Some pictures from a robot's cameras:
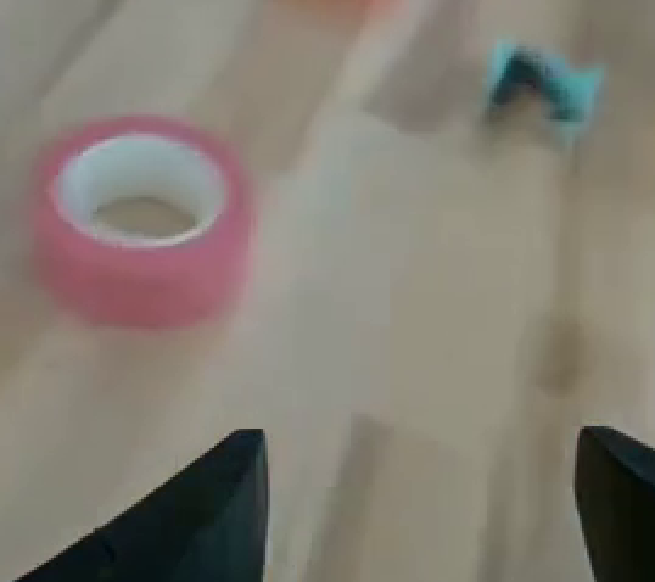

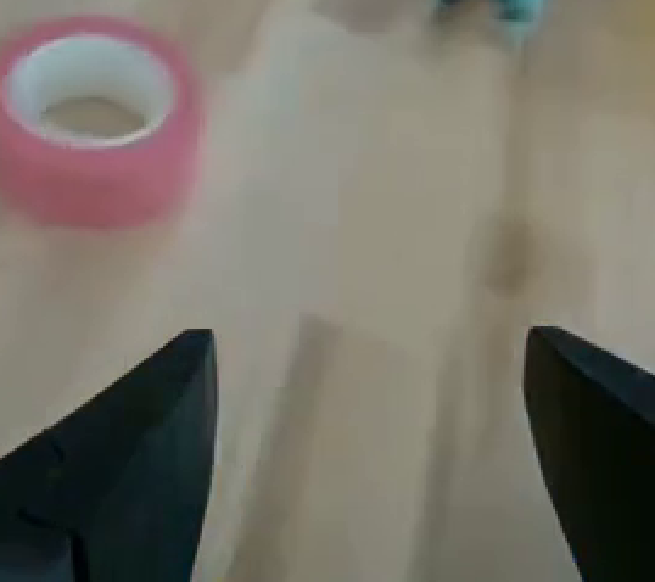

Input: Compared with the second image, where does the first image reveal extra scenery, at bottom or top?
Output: top
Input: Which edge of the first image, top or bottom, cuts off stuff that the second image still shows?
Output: bottom
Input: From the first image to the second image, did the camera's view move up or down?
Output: down
